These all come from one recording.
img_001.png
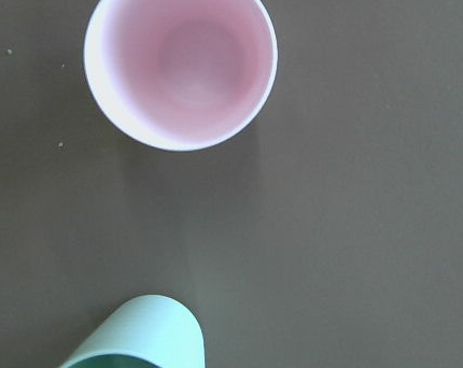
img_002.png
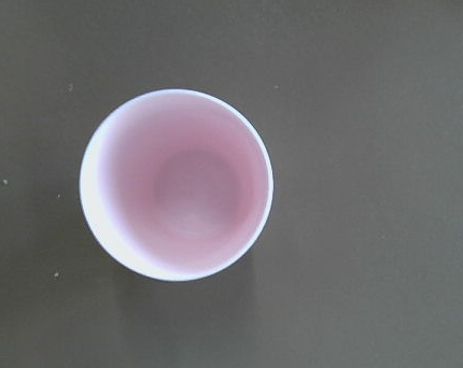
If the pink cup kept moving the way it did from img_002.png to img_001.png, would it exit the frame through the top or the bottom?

the top

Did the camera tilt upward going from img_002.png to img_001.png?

no

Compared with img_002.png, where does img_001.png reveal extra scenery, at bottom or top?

bottom

